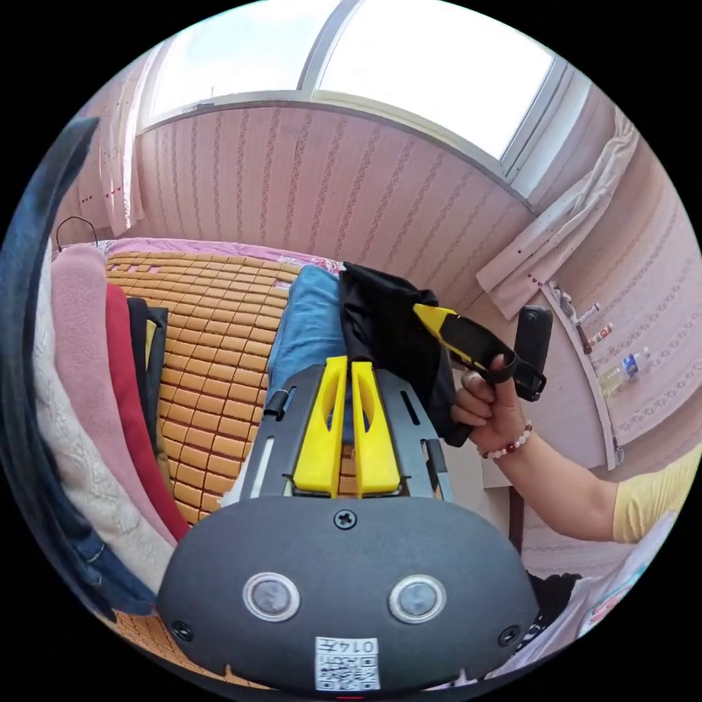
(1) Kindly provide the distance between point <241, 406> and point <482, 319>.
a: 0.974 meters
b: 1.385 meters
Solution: b
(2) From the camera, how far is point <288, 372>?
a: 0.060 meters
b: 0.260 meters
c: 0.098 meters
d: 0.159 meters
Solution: b
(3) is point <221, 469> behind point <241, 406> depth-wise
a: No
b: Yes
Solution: a
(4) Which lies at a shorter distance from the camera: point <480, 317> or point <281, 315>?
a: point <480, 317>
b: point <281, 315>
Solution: b
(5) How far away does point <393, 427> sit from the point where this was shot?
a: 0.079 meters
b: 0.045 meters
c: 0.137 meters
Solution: a
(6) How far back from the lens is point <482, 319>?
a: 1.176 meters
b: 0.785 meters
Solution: a
